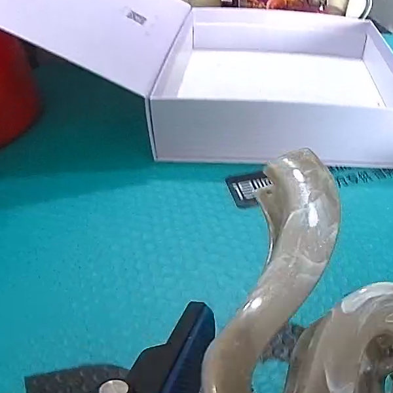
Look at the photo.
- Estimate the camera's range to the wavy clip at [329, 351]. Use inches. Just the number.
= 3.1
- Can you tell how far the white box at [288, 129] is from the camera in inches? Just the number.
= 11.1
- How far back from the lens is the spot at pixel [10, 44] in inches? Just the number.
= 12.4
- Tell me how far it is between the white box at [288, 129] and the teal table at [100, 235]. Use inches. Just the number.
= 5.9
- Compute the depth of the teal table at [100, 235] in camera coordinates. Use inches. Just the number.
= 10.3
- What's the camera depth reading for the spot at pixel [17, 113] in inches? Just the number.
= 13.6
- How far away from the viewer does the spot at pixel [346, 94] sit in inches? Just the number.
= 14.6
